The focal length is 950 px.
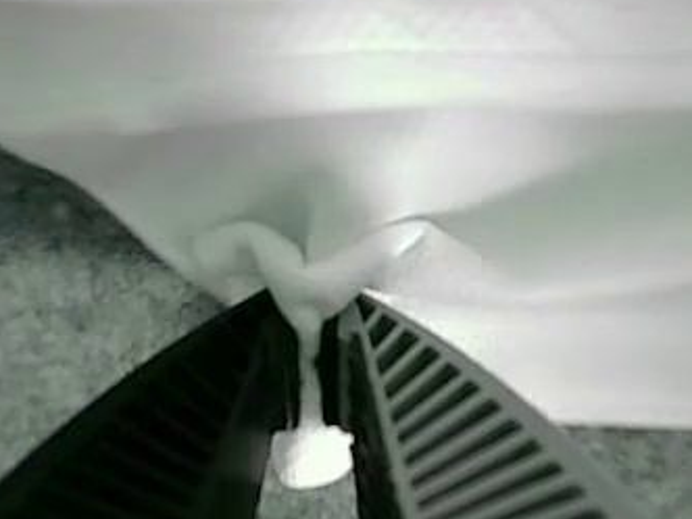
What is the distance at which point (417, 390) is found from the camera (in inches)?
4.11

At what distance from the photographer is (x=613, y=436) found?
0.14 metres

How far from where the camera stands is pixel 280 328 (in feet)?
0.40

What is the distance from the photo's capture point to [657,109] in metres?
0.12

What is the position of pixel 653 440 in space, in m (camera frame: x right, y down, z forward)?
(0.044, 0.026, 0.141)

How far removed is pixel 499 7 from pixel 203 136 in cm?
4.0

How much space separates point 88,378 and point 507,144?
0.220 ft

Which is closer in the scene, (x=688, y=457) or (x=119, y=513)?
(x=119, y=513)

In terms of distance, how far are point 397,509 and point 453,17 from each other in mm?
57

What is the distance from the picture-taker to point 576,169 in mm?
125

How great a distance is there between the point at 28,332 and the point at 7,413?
0.01m

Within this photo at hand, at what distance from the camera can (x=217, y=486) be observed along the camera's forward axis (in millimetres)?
96

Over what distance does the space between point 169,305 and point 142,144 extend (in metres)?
0.02

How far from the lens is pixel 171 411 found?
10.3 centimetres

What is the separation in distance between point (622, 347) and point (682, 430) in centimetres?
1.5

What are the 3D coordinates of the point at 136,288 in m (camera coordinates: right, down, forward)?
(-0.028, 0.004, 0.128)

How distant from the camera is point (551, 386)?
14.0 cm

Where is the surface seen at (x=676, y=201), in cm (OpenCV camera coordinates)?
(4.4, -0.8, 12.7)

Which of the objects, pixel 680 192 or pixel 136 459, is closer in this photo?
pixel 136 459

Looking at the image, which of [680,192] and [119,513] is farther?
[680,192]

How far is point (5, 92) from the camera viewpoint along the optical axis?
0.11 meters
